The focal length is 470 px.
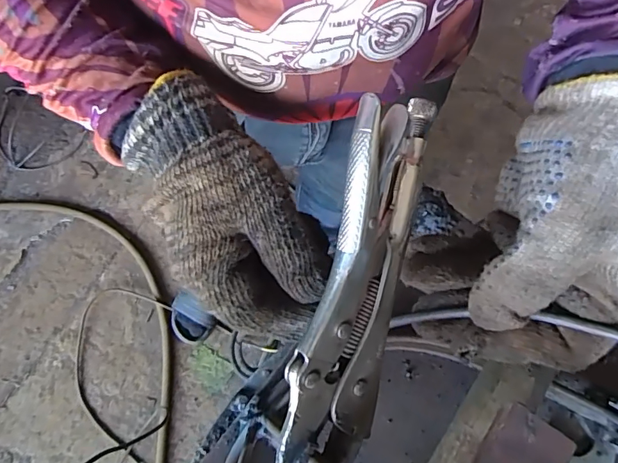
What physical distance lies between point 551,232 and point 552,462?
0.302ft

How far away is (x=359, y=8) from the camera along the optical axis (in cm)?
24.1

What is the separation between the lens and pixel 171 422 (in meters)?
1.059

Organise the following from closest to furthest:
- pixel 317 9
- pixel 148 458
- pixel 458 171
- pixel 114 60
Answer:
pixel 317 9
pixel 114 60
pixel 148 458
pixel 458 171

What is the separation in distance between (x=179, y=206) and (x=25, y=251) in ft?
3.647

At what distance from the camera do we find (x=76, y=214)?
120.3 centimetres

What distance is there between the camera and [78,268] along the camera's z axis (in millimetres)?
1167

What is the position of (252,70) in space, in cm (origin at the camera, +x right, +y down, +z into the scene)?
(-3.5, -9.7, 28.1)

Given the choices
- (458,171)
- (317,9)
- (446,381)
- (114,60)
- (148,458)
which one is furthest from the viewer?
(458,171)

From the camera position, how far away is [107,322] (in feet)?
3.678

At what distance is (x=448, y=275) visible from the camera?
235mm

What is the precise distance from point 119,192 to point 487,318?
1165mm

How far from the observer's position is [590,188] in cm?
20.3

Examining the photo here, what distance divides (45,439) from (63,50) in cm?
105.4

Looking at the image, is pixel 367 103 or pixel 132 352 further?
pixel 132 352

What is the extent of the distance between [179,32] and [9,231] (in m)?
1.126

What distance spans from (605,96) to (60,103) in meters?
0.290

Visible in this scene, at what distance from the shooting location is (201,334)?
1.103m

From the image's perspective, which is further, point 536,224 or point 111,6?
point 111,6

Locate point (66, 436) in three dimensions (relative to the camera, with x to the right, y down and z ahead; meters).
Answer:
(-0.540, 0.456, 1.037)

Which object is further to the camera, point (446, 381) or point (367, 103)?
point (446, 381)

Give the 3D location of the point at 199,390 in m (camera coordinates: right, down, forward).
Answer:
(-0.255, 0.367, 1.088)

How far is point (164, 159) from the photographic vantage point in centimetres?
26.8
